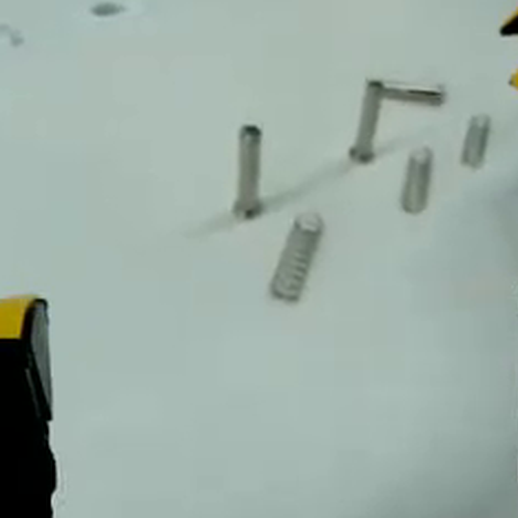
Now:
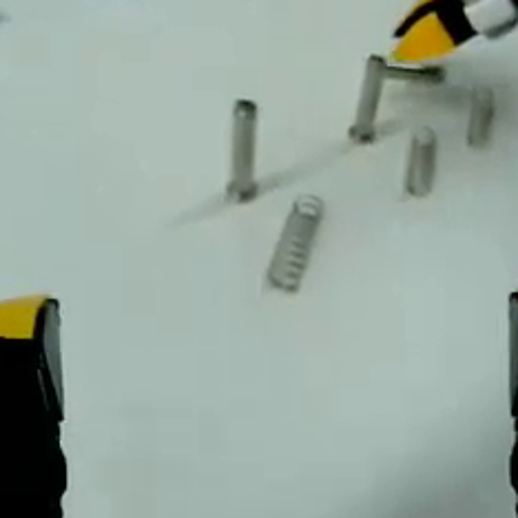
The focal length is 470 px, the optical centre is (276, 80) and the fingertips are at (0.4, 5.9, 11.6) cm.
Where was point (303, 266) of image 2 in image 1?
[304, 279]
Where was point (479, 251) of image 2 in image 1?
[477, 264]
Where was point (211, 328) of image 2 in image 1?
[217, 336]
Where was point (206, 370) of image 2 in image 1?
[213, 374]
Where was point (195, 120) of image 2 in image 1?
[201, 138]
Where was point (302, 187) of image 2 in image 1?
[303, 204]
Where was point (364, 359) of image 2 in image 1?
[361, 365]
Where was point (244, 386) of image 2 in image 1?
[248, 388]
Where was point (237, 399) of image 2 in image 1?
[241, 400]
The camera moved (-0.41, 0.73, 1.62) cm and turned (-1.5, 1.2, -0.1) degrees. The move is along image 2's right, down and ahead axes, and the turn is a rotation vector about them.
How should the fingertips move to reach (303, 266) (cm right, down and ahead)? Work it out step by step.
Same point in image 1: (304, 279)
Lens distortion: too large to triangulate
Depth ≈ 21.0 cm
Right of the camera ≈ 1.3 cm
Down from the camera ≈ 8.8 cm
Offset = (right, down, depth) − fingertips = (1.3, 8.8, 21.0) − (0.4, 5.9, 11.6) = (0.9, 2.9, 9.4) cm
Would closing now pinch that exact spot? no
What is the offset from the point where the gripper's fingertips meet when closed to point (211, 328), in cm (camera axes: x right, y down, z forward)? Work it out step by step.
Same point in image 1: (217, 336)
Lens distortion: too large to triangulate
Depth ≈ 18.0 cm
Right of the camera ≈ -2.8 cm
Down from the camera ≈ 10.7 cm
Offset = (right, down, depth) − fingertips = (-2.8, 10.7, 18.0) − (0.4, 5.9, 11.6) = (-3.2, 4.8, 6.4) cm
Would closing now pinch that exact spot? no
